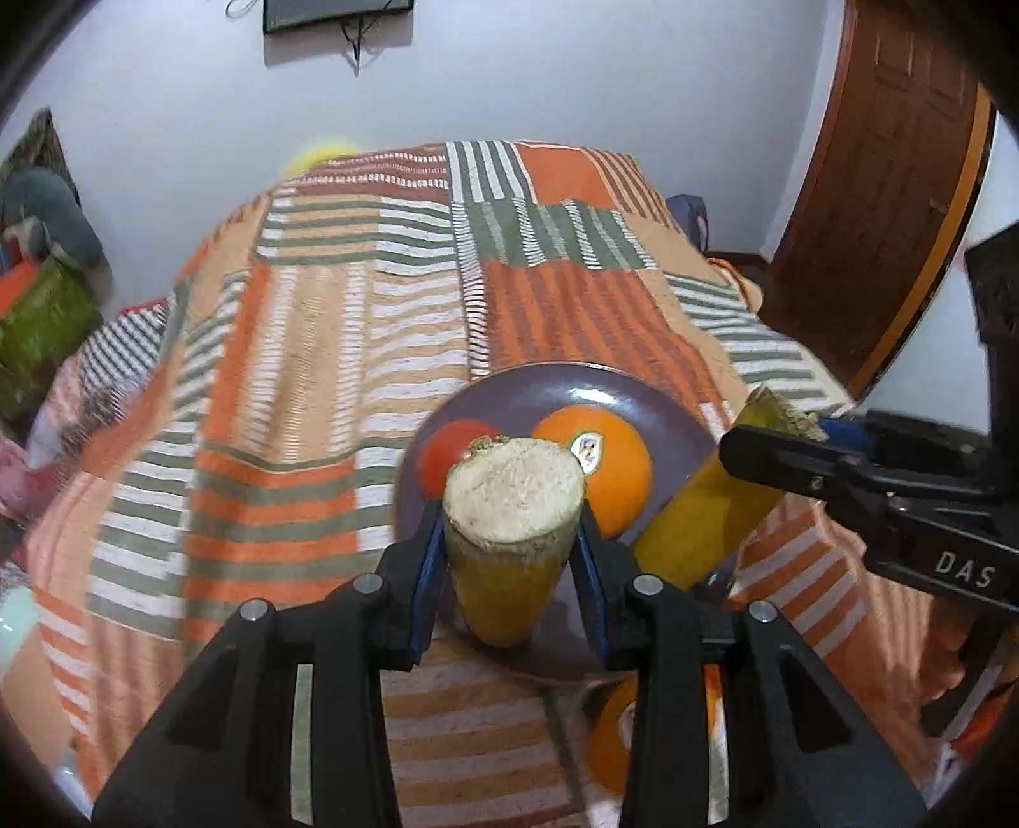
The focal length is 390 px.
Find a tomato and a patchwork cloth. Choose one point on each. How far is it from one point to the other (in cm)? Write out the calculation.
Tomato: pixel (444, 449), depth ~ 18.2 cm
Patchwork cloth: pixel (351, 297), depth ~ 29.5 cm
Gap across the image ~ 14.9 cm
Depth gap = 29.5 - 18.2 = 11.3 cm
Distance = sqrt(gap across the image**2 + depth gap**2) = sqrt(14.9**2 + 11.3**2) = 18.7 cm
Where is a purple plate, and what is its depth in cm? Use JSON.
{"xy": [514, 398], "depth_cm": 24.2}
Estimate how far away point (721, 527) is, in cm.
13.4
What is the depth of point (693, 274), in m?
0.401
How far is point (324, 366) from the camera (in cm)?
26.4
